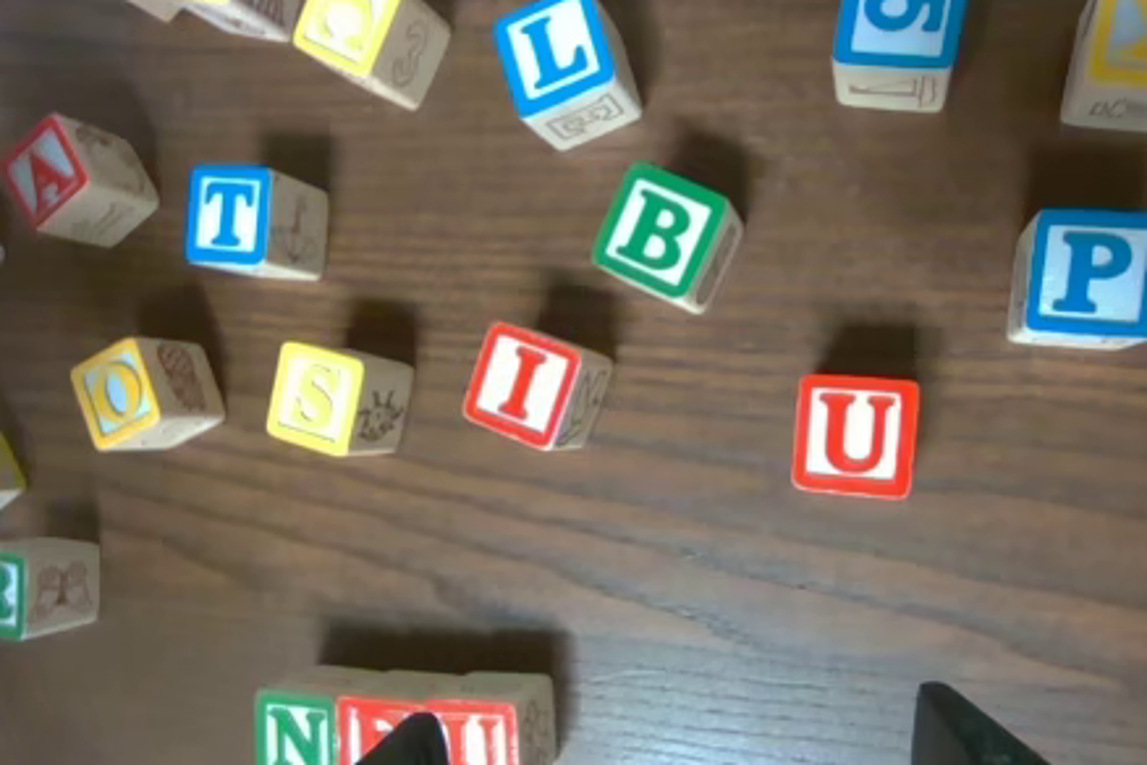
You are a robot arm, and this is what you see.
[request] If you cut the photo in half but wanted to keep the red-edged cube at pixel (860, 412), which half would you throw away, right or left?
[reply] left
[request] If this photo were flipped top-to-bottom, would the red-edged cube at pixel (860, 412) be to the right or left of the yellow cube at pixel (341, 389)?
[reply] right
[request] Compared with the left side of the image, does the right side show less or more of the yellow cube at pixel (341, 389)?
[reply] less
